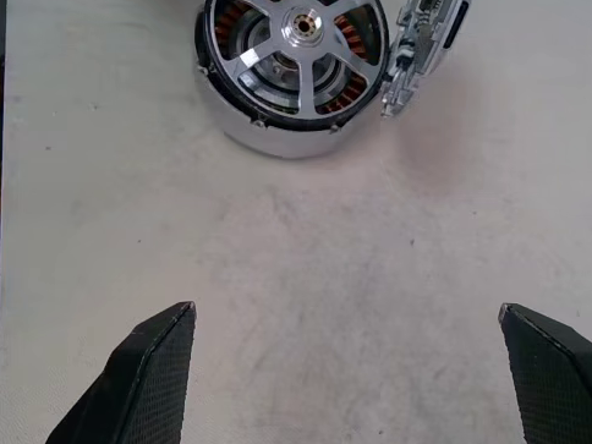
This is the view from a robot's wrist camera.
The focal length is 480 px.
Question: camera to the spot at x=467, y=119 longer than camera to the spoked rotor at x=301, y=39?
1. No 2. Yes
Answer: 2. Yes

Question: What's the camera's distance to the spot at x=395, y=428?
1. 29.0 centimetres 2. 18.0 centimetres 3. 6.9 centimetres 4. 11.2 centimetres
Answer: 2. 18.0 centimetres

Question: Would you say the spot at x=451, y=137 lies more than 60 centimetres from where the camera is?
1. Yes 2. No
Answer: 2. No

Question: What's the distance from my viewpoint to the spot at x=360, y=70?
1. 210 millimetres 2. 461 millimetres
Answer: 1. 210 millimetres

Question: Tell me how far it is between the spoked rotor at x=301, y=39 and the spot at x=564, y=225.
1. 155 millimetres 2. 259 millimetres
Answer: 1. 155 millimetres

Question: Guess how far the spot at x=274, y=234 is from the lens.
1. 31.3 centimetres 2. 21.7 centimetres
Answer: 2. 21.7 centimetres

